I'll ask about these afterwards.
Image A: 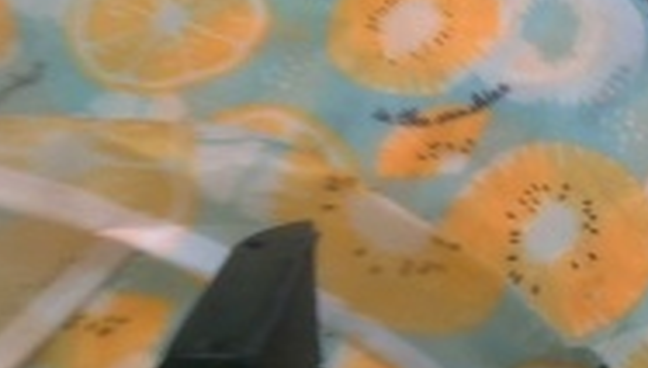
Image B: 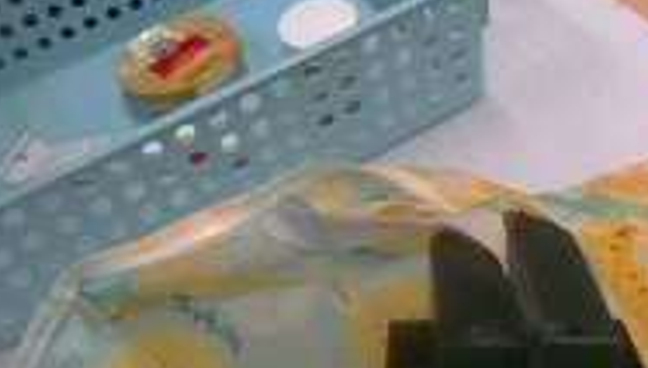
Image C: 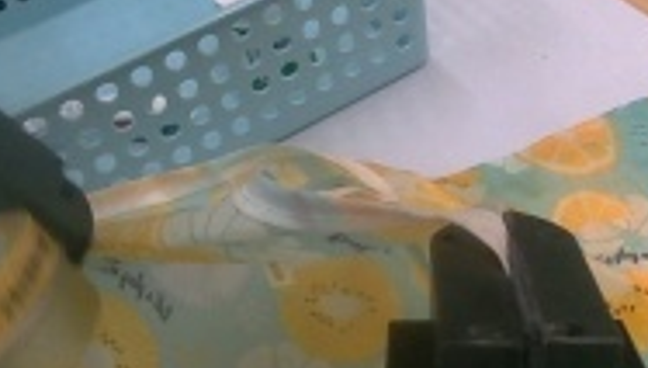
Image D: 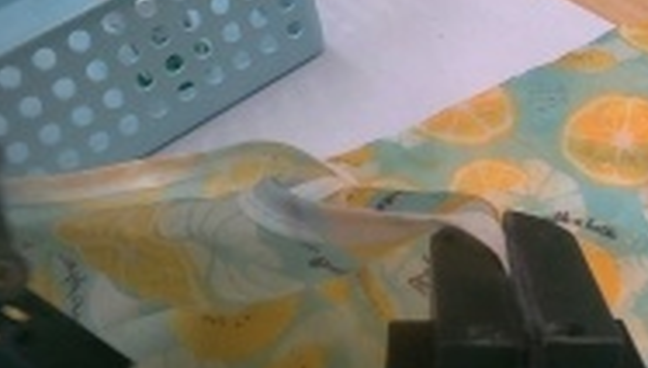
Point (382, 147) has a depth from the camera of 32 centimeters.
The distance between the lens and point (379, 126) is 35 centimeters.
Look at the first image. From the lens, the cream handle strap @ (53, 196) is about 20 centimeters away.
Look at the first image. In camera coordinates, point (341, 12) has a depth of 22 centimeters.
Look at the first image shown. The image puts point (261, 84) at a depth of 21 centimeters.
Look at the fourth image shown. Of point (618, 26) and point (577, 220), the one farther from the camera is point (618, 26).
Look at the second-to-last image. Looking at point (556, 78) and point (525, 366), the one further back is point (556, 78).
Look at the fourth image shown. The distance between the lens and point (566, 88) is 32 centimeters.
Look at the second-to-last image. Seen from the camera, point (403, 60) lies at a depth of 38 centimeters.
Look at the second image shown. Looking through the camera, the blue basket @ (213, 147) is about 33 centimeters away.
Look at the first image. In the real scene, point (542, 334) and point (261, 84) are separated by 10 centimeters, point to point.
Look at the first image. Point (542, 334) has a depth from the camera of 16 centimeters.
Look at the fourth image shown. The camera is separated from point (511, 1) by 39 centimeters.
